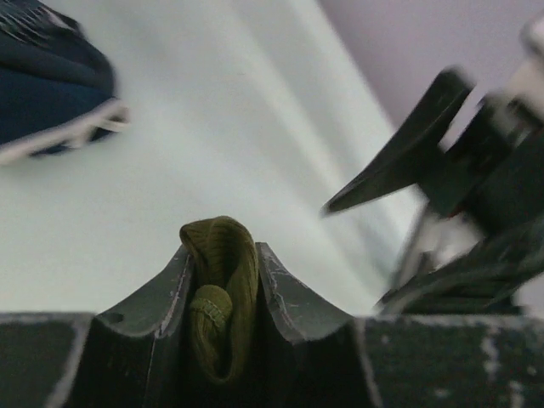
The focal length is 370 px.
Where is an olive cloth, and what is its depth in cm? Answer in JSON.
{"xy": [217, 240], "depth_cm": 12.0}
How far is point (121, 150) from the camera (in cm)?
34.1
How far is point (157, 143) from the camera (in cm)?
36.4
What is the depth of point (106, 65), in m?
0.32
